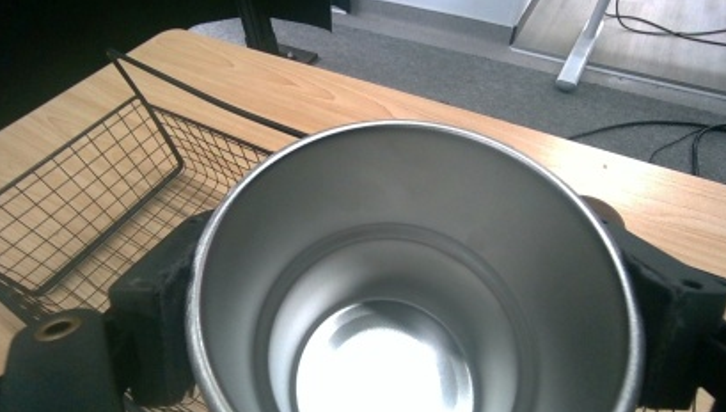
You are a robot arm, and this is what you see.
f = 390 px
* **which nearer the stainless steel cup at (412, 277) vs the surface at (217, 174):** stainless steel cup at (412, 277)
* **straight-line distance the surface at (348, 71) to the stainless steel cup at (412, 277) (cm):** 157.8
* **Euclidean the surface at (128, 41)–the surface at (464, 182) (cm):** 123.3
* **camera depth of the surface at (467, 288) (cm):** 10.5
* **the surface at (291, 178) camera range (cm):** 8.2
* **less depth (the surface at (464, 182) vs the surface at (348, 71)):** surface at (464, 182)
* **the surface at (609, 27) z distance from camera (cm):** 166.4
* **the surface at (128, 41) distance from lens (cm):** 103.1
